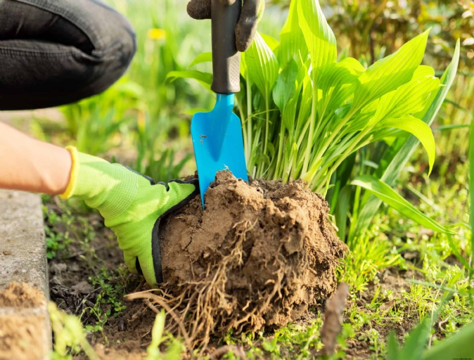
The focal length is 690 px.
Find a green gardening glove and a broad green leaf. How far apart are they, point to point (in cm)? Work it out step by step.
Green gardening glove: pixel (128, 207), depth ≈ 82.5 cm
Broad green leaf: pixel (411, 141), depth ≈ 93.9 cm
Offset across the image ≈ 37.9 cm
Depth offset = 93.9 - 82.5 = 11.4 cm
Straight-line distance = sqrt(offset across the image^2 + depth offset^2) = sqrt(37.9^2 + 11.4^2) = 39.6 cm
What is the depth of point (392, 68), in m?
0.82
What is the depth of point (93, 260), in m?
1.00
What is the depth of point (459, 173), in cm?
124.8
